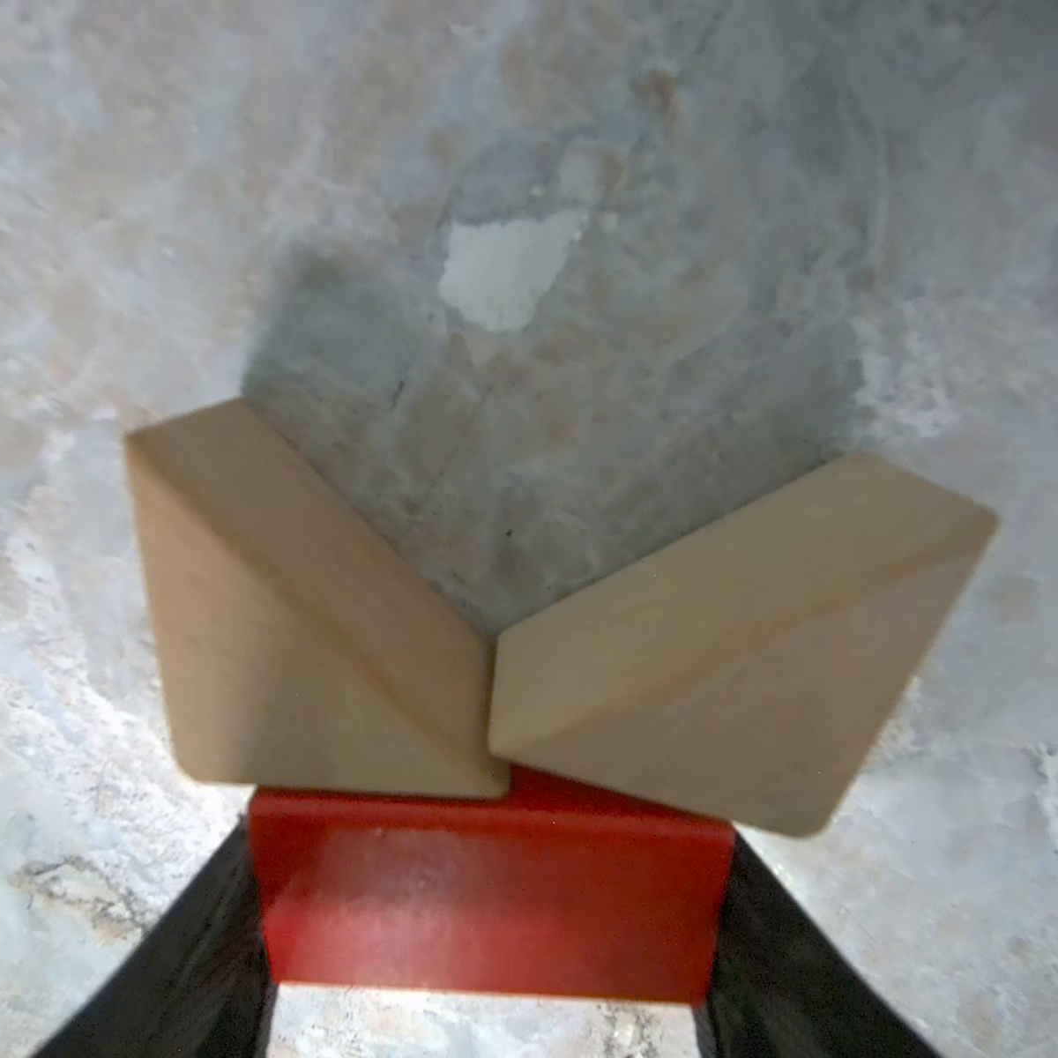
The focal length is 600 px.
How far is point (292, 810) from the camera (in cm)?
7.3
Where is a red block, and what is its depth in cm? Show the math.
Location: (489, 903)
Edges: (253, 867), (725, 894)
Apparent size = sqrt((725 - 253)**2 + (894 - 867)**2) = 473 px
Real size ~ 6.0 cm
Distance = focal length * real size / apparent size = 600 * 6.0 / 473 = 7.6 cm
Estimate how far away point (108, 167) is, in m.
0.08
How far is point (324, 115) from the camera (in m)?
0.08
